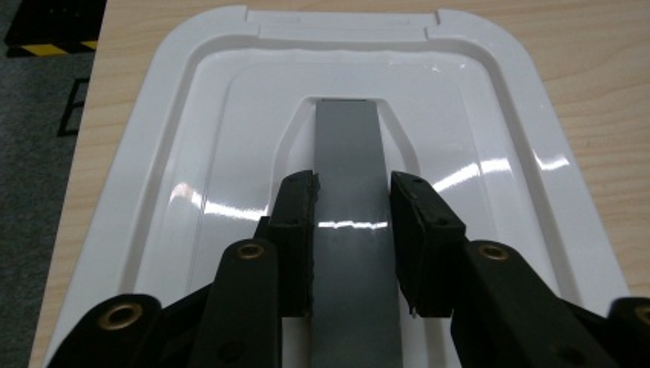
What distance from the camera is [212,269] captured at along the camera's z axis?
11.5 centimetres

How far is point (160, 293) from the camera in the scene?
0.111m

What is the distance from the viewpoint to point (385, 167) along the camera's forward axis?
0.109m

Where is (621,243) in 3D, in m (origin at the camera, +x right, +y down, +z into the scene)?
(0.110, 0.022, 0.123)

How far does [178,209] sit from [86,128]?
0.061 m

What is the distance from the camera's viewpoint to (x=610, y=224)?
0.126 meters

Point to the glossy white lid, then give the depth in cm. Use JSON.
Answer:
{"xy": [192, 154], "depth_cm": 12.9}

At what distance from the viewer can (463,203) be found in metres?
0.127

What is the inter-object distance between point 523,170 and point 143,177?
5.77 inches

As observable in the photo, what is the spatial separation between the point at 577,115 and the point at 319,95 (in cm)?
11.7

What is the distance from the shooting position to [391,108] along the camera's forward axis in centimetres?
14.0

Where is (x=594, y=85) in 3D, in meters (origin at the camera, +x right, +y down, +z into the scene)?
(0.129, -0.048, 0.158)

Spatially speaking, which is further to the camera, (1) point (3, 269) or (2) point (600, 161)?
(1) point (3, 269)

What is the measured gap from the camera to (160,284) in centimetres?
11.3

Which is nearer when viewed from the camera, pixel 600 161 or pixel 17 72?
pixel 600 161

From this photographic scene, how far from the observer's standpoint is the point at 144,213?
4.65 inches
